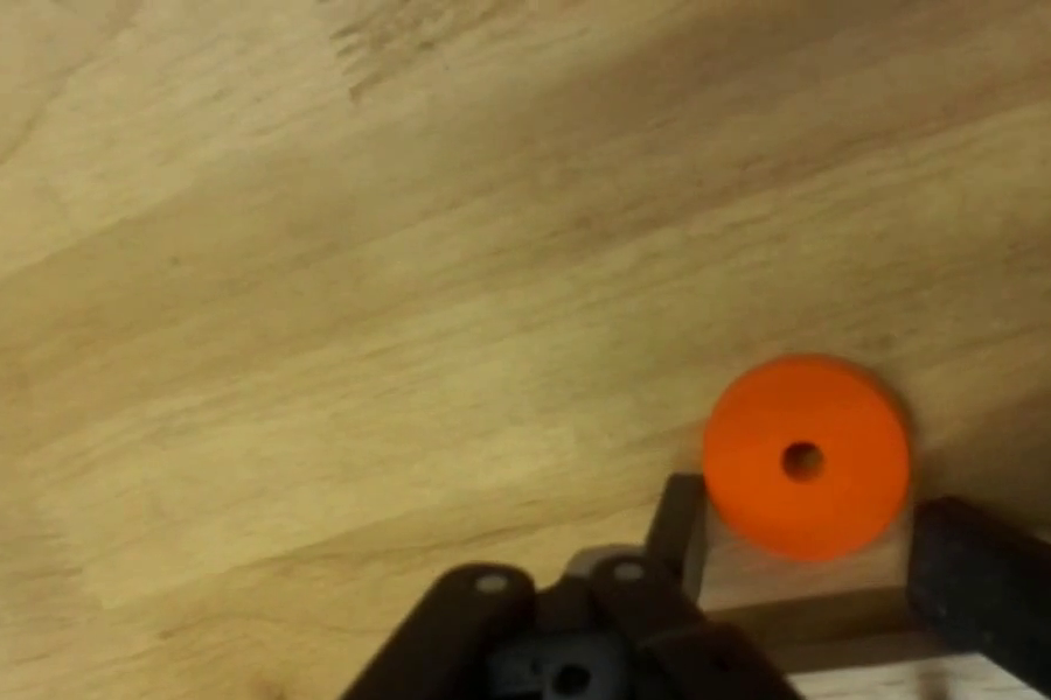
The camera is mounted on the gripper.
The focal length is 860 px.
Could you tell me the width of the darker orange disc (centimetres)? Roughly is fine. Reply in plain English.
=> The darker orange disc is roughly 4 cm across.
Let me know the depth of the darker orange disc. I need it in centimetres. Roughly is fine. Reply in plain English.
=> Relative to the camera, the darker orange disc sits at a depth of 15 cm.
